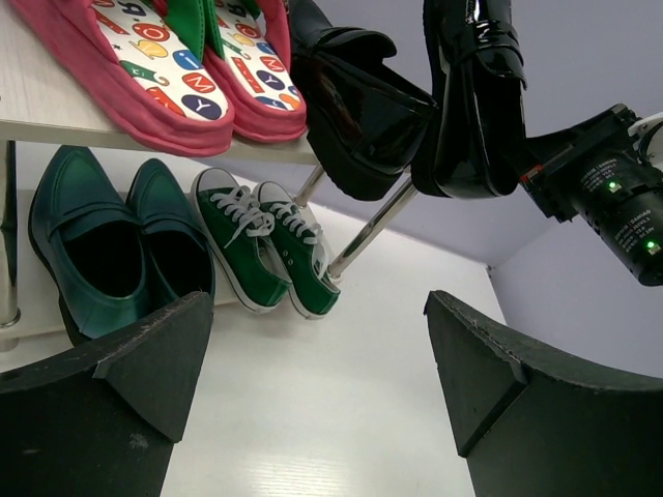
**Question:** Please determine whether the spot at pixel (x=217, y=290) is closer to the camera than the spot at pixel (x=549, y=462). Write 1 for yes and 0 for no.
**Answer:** 0

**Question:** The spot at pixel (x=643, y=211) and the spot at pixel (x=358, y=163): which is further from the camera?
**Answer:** The spot at pixel (x=358, y=163).

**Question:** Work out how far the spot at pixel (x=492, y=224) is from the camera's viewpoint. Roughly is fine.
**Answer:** 1.01 m from the camera.

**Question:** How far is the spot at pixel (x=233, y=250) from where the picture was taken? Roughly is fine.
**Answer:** The spot at pixel (x=233, y=250) sits about 0.58 m away.

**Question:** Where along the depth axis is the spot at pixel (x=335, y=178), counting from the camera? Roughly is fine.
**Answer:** I'd say 0.37 m.

